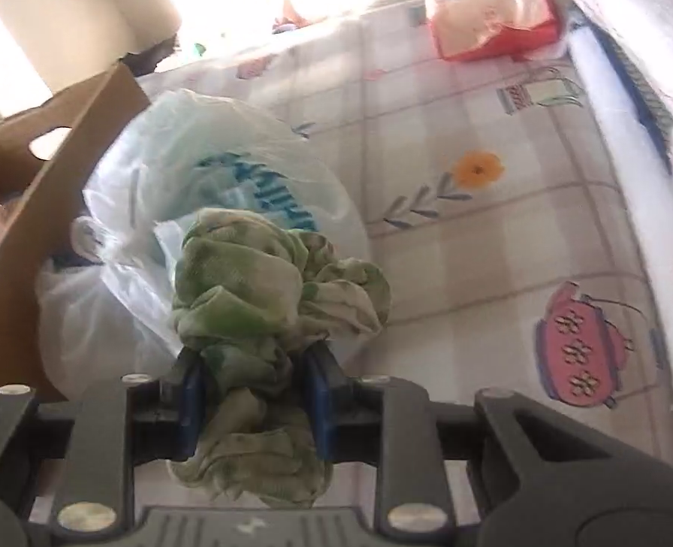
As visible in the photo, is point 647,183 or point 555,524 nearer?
point 555,524

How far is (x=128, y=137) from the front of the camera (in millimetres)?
357

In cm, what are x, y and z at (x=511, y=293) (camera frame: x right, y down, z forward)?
(10.3, 1.3, 31.9)

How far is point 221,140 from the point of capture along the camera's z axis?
0.36 meters

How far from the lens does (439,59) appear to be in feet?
1.73

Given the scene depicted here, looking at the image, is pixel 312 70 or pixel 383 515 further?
pixel 312 70

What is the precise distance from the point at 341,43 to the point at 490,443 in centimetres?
62.5

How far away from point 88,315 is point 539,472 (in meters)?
0.31

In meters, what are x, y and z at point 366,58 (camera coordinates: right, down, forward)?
(0.038, -0.232, 0.583)

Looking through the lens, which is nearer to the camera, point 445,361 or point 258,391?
point 258,391

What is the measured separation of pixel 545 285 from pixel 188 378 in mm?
255

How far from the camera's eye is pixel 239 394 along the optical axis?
12.0cm

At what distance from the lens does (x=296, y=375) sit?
129 mm

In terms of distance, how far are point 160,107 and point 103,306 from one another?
5.83 inches

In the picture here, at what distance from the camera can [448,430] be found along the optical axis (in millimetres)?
89

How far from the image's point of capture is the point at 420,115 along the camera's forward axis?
47.6cm

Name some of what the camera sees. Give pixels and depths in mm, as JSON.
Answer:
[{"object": "checked bedsheet", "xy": [454, 101], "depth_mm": 469}]

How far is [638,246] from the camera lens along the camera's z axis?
0.30 meters
